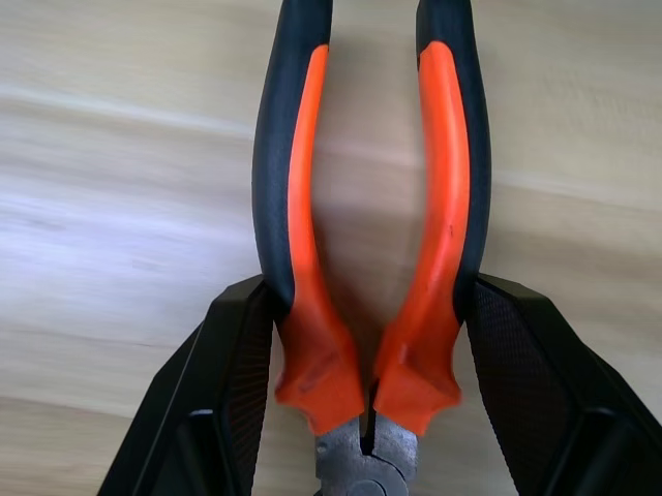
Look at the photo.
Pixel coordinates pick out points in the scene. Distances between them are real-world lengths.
The distance of the point at <350, 221> from the point at <511, 303> is about 48 millimeters.
Of the point at <511, 303> and the point at <350, 221>, the more remote from the camera is the point at <350, 221>.
Relative to the camera, the point at <179, 185> sits at a depth of 114 millimeters.
